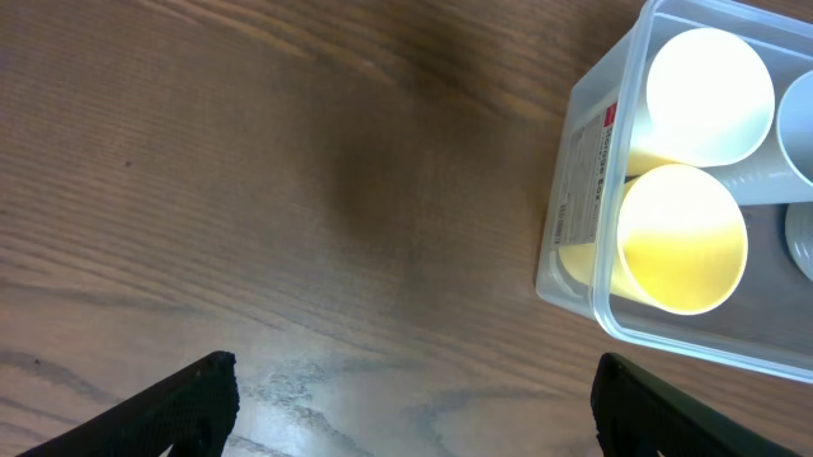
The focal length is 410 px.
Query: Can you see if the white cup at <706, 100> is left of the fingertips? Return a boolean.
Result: false
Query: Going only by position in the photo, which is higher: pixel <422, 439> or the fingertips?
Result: the fingertips
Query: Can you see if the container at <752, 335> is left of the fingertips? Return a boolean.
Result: false
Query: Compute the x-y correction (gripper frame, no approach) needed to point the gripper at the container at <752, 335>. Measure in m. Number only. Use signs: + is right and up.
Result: 0.261, -0.137
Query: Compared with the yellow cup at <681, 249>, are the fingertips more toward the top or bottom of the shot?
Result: bottom
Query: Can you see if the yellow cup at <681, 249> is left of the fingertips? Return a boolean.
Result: false
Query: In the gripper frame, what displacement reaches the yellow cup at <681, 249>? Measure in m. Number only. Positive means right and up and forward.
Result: 0.160, -0.045, 0.140
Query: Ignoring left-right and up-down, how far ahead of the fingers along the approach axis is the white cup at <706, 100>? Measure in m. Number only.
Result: 0.161
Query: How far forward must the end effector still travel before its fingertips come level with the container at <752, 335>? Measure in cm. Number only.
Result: 17.3
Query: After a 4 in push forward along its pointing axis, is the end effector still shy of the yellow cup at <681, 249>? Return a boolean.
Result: true
